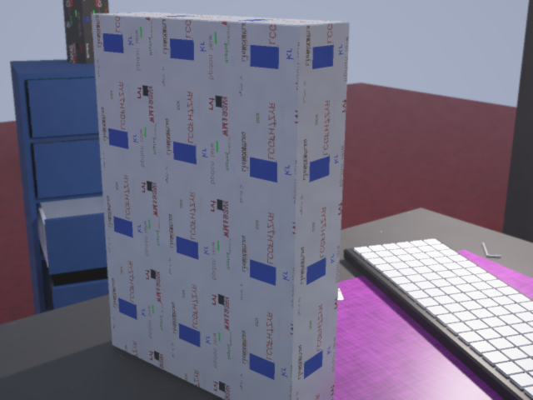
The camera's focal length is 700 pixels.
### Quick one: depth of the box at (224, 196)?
0.519 m

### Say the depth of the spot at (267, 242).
0.502 m

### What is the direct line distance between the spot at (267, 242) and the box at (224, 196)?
0.049 m

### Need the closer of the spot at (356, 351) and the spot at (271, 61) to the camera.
the spot at (271, 61)

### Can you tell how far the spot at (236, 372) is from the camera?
0.555 m

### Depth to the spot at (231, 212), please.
0.518 m

